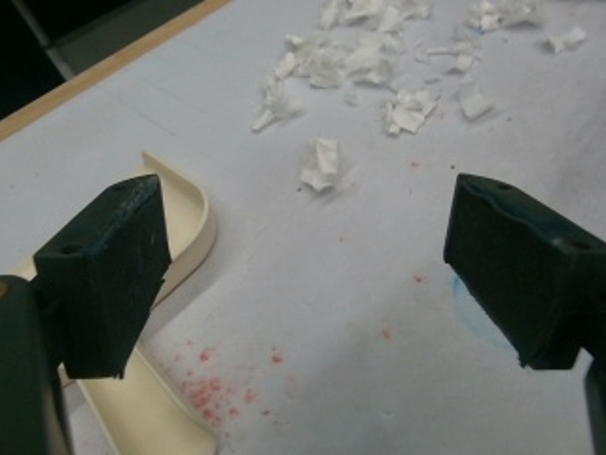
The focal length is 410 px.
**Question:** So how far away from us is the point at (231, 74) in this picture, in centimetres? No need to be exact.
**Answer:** 33 cm or so.

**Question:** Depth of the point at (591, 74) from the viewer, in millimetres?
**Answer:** The depth is 238 mm.

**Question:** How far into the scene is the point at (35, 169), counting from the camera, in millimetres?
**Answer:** About 304 mm from the camera.

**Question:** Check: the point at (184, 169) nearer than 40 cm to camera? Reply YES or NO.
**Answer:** YES

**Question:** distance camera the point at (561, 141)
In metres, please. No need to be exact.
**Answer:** I'd say 0.21 m.

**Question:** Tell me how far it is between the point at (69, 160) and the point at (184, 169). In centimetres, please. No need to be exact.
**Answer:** Roughly 11 cm in a straight line.

